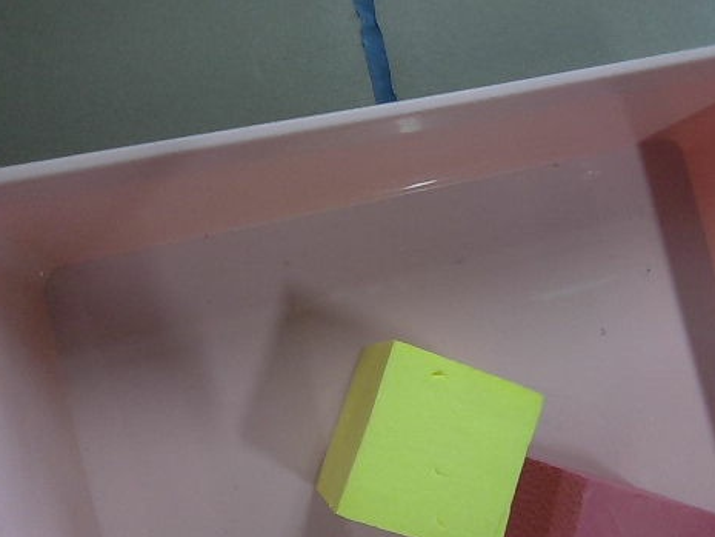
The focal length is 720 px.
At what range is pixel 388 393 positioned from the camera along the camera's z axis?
249 mm

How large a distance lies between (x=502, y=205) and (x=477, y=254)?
27 millimetres

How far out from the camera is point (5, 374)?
8.97 inches

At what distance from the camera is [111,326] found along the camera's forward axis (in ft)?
0.956

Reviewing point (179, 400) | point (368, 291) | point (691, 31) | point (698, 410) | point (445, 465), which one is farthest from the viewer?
point (691, 31)

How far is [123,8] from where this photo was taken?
311 mm

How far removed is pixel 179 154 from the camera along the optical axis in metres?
0.208

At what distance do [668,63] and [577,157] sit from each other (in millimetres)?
103

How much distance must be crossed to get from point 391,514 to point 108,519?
0.116 meters

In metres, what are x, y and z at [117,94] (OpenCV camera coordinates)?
(-0.099, -0.072, 0.306)

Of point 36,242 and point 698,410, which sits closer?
point 36,242

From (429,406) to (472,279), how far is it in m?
0.089

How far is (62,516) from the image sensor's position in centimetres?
24.5

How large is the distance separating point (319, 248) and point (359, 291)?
0.025 meters

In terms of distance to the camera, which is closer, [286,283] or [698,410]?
[286,283]

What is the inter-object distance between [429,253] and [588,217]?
8.2cm

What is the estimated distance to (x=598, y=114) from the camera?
0.280 metres

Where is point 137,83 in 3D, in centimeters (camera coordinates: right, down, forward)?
(-9.1, -7.7, 30.8)

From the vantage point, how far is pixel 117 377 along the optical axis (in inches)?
11.38

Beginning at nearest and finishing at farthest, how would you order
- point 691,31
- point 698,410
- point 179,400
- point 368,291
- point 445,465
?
point 445,465 < point 179,400 < point 368,291 < point 698,410 < point 691,31

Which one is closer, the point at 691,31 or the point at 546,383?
the point at 546,383

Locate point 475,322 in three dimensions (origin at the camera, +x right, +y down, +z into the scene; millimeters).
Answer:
(54, 24, 322)

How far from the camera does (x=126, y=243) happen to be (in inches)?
11.28
